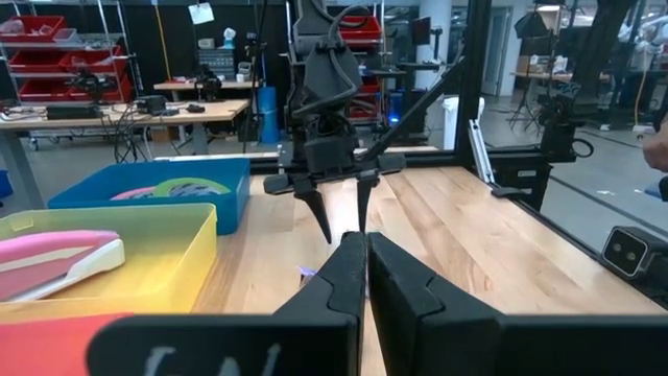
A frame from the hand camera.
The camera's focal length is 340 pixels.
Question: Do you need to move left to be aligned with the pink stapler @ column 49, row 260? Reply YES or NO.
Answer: YES

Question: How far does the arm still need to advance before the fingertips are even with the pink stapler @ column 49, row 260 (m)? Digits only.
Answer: 0.213

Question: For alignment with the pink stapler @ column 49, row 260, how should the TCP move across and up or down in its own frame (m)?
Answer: left 0.318 / down 0.136

